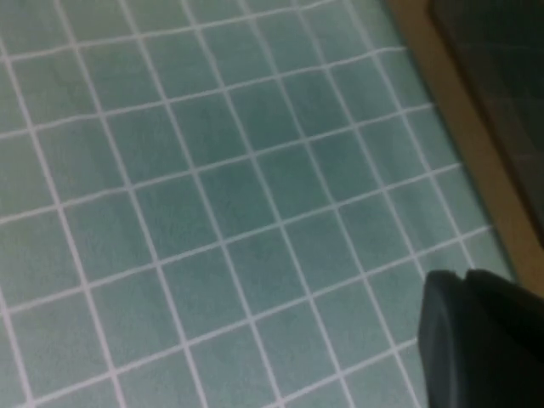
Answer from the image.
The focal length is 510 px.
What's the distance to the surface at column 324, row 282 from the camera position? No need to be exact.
32 cm.

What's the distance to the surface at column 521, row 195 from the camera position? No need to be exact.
34 cm.

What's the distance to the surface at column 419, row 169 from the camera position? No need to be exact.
36 cm.

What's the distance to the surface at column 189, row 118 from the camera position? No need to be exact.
33 cm.

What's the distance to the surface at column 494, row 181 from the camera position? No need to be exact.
35 cm.

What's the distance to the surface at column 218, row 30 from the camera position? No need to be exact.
36 cm.

